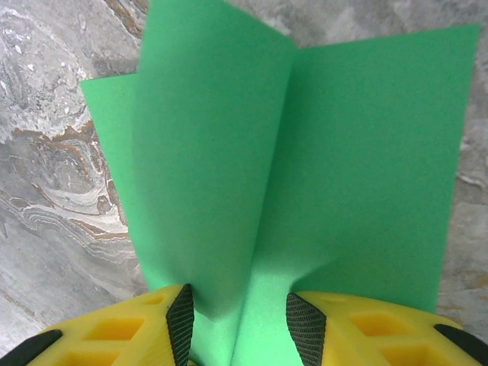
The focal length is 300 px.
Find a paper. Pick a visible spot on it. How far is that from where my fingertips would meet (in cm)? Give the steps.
Where the fingertips would meet: at (248, 296), depth ≈ 9.3 cm
Paper: at (351, 221), depth ≈ 7.2 cm
Forward = object depth - fingertip depth = 7.2 - 9.3 = -2.1 cm
Right of the fingertips ≈ 2.5 cm
Down from the fingertips ≈ -2.6 cm
Straight-line distance = √(forward² + right² + down²) = √((-2.1)² + 2.5² + (-2.6)²) = 4.2 cm
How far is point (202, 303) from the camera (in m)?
0.10
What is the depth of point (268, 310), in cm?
9.6
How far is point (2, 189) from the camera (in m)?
0.15
